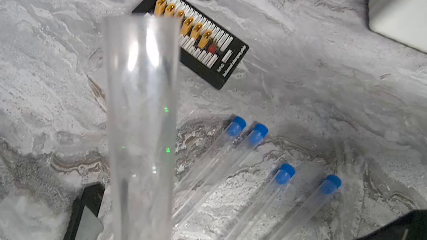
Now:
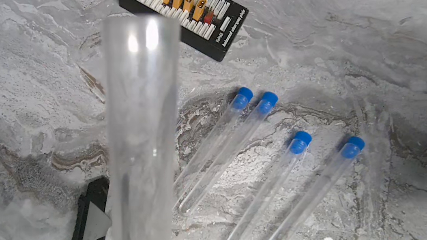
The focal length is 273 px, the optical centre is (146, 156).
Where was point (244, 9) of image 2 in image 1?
[245, 46]
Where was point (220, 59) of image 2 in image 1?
[219, 87]
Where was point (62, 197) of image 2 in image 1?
[57, 198]
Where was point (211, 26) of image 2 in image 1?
[214, 57]
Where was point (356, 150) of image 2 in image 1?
[333, 187]
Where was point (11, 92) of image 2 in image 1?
[18, 90]
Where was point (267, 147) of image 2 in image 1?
[255, 174]
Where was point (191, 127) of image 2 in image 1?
[187, 147]
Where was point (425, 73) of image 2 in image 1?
[399, 126]
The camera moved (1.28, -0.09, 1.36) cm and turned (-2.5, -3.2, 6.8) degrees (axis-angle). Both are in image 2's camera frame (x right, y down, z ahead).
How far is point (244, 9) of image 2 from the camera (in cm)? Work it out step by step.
Same point in image 1: (245, 46)
Lens distortion: small, but non-square pixels can throw off triangulation
Depth ≈ 32.0 cm
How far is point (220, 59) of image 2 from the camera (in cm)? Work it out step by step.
Same point in image 1: (219, 87)
Lens distortion: small, but non-square pixels can throw off triangulation
Depth ≈ 31.7 cm
